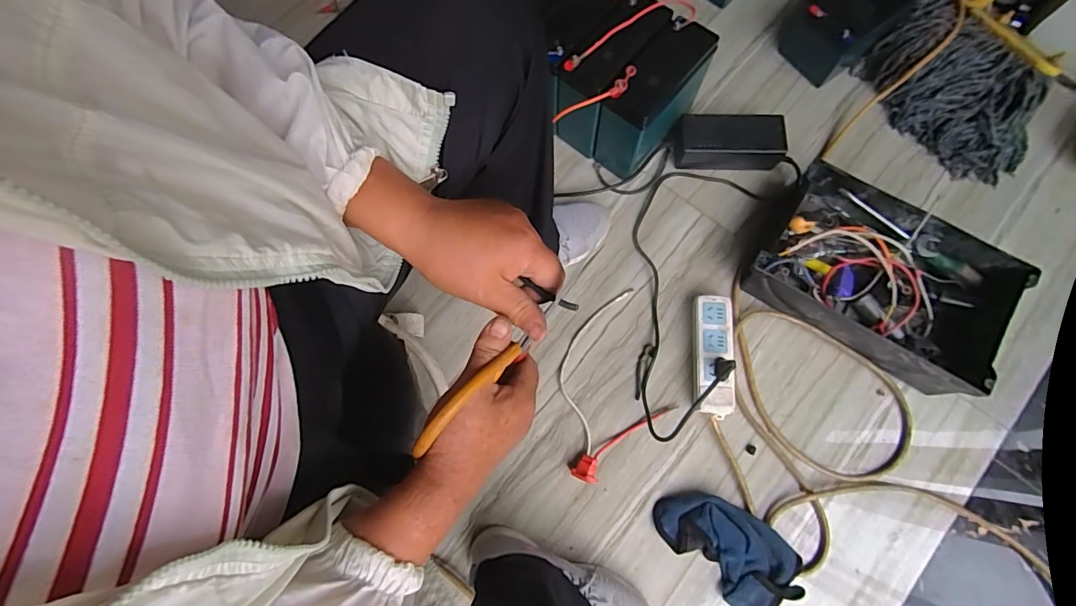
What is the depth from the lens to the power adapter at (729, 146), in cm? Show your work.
Edges: (670, 143), (787, 143)
Real size across the line of sight ≈ 19.3 cm
Size in the image = 787 - 670 = 117 px
Focal length ≈ 470 px
Depth = focal length * real size / size in the image = 470 * 19.3 / 117 = 77.5 cm
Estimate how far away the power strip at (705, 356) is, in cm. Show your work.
Edges: (713, 295), (714, 416)
Real size across the line of sight ≈ 18.0 cm
Size in the image = sqrt((714 - 713)^2 + (416 - 295)^2) = 121 px
Depth = focal length * real size / size in the image = 470 * 18.0 / 121 = 69.9 cm
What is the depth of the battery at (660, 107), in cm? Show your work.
Edges: (705, 28), (602, 165)
Real size across the line of sight ≈ 27.0 cm
Size in the image = sqrt((705 - 602)^2 + (165 - 28)^2) = 171 px
Depth = focal length * real size / size in the image = 470 * 27.0 / 171 = 74.2 cm
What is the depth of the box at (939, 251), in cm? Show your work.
Edges: (765, 232), (997, 352)
Real size across the line of sight ≈ 38.9 cm
Size in the image = sqrt((997 - 765)^2 + (352 - 232)^2) = 261 px
Depth = focal length * real size / size in the image = 470 * 38.9 / 261 = 70.0 cm
